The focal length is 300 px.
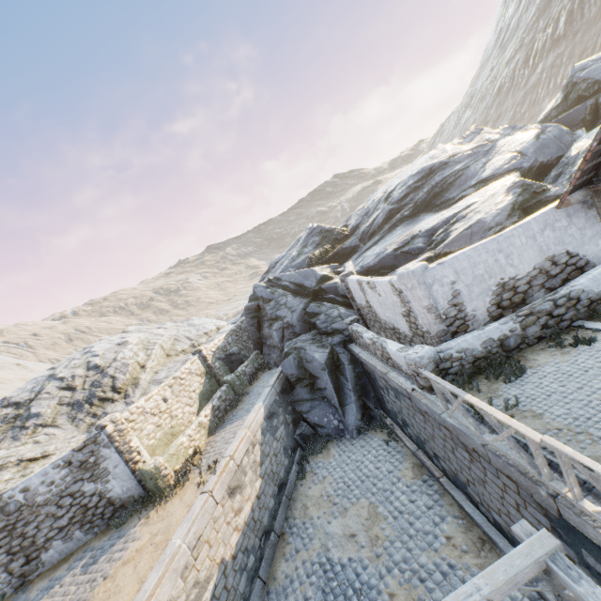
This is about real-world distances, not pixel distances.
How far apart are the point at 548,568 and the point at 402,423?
7.31 m

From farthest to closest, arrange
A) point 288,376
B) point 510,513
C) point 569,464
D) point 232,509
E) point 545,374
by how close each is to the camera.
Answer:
point 288,376 → point 232,509 → point 545,374 → point 510,513 → point 569,464

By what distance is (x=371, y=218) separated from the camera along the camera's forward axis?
23.2 m

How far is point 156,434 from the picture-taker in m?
12.0

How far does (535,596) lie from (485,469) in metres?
2.43

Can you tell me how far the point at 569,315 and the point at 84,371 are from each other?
24028mm

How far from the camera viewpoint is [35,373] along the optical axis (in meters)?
61.5

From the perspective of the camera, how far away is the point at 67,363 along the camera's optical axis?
21531mm

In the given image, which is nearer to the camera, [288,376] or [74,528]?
[74,528]

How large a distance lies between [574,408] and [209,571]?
9.56m

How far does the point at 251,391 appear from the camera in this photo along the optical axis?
15.8m

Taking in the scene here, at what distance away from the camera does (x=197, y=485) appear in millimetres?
9758

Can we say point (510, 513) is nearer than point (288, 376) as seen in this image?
Yes

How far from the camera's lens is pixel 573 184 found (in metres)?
7.03

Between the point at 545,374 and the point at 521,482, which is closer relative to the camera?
the point at 521,482

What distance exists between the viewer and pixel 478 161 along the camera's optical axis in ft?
64.1

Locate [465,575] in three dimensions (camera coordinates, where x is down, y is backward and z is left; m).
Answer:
(6.41, -7.02, -3.85)

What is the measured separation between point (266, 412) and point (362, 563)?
6277 mm

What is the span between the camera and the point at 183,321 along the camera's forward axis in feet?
91.4

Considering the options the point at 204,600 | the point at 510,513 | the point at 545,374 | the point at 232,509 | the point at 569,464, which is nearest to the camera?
the point at 569,464

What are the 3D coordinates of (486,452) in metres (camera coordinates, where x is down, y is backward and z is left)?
(3.01, -5.96, -3.70)

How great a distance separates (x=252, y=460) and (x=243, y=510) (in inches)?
64.1

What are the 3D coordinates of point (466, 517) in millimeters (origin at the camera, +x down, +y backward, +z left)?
(5884, -8133, -4486)
